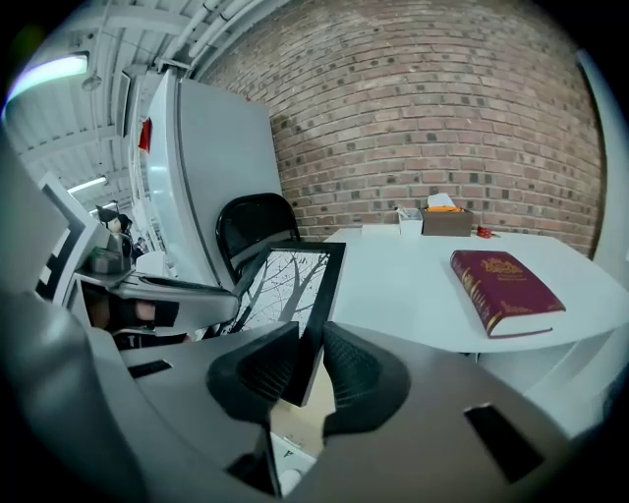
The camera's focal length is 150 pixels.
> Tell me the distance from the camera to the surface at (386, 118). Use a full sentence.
Along the camera's viewing axis, the surface at (386, 118) is 48.8 cm out.
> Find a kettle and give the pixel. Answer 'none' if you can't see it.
none
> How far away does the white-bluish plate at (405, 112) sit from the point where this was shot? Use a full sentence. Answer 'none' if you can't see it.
none
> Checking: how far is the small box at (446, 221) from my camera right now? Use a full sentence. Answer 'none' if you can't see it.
The photo places the small box at (446, 221) at a depth of 44.7 cm.
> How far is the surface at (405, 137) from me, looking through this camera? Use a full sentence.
The camera sees the surface at (405, 137) at a depth of 48.9 cm.
